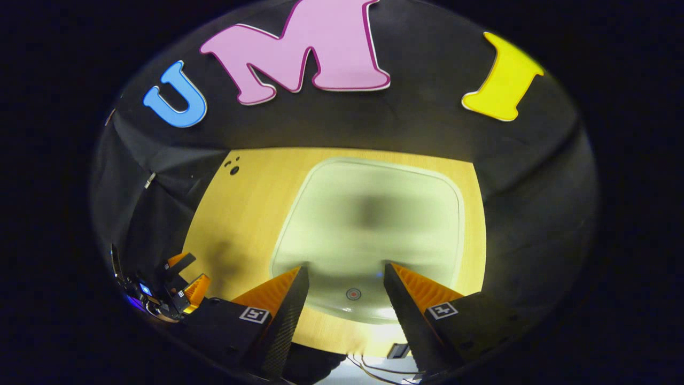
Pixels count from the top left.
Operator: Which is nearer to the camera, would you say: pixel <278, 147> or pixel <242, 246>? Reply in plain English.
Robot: Of pixel <278, 147> and pixel <242, 246>, the one in front from the camera's view is pixel <242, 246>.
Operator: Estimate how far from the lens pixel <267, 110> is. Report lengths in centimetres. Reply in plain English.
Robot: In this image, the depth of pixel <267, 110> is roughly 36.3 cm.
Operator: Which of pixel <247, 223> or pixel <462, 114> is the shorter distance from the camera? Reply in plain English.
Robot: When pixel <247, 223> and pixel <462, 114> are compared by distance to the camera, the closer is pixel <462, 114>.
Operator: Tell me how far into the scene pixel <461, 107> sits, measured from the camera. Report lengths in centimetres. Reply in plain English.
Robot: From the look of it, pixel <461, 107> is 24.4 cm from the camera.
